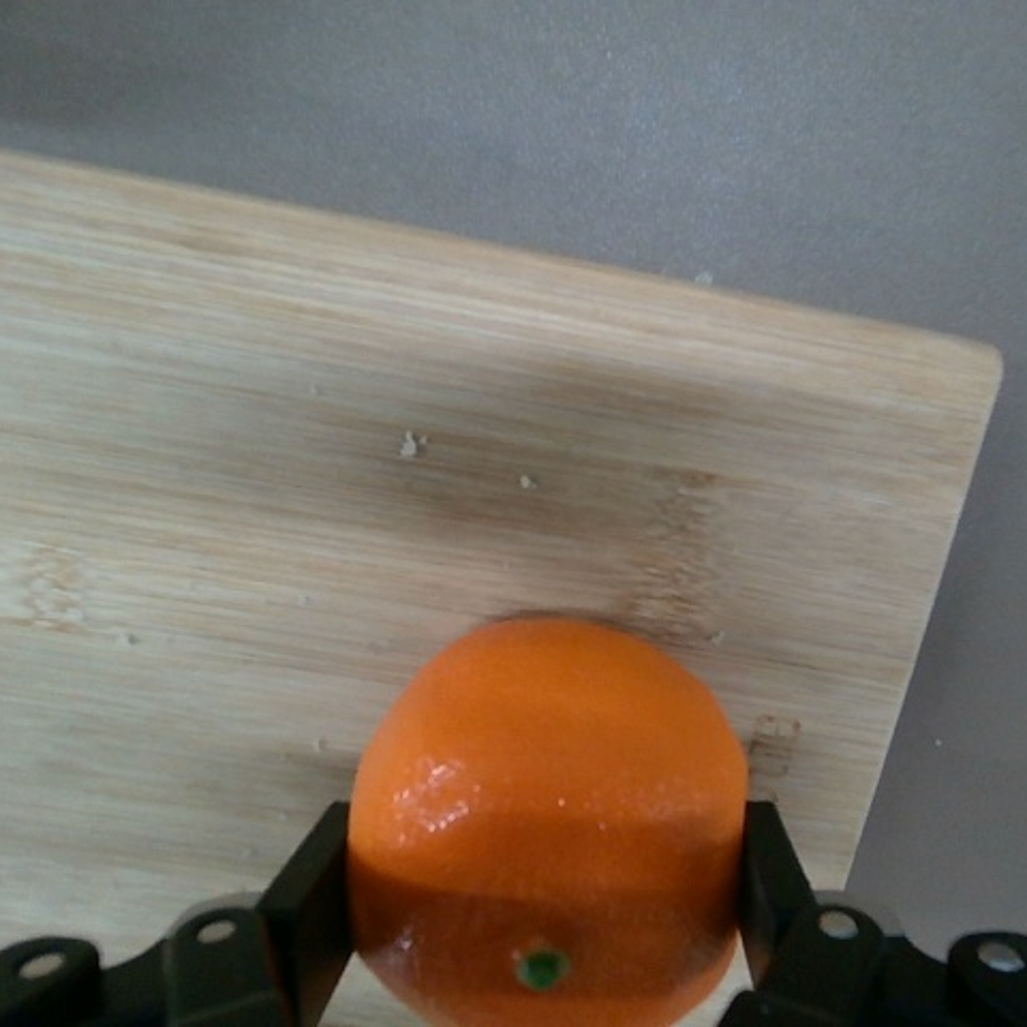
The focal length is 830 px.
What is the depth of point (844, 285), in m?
0.166
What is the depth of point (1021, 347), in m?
0.170
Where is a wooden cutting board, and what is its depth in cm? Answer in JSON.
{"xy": [247, 448], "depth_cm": 15.9}
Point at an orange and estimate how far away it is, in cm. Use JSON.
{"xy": [546, 807], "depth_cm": 12.4}
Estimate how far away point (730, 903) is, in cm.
13.6
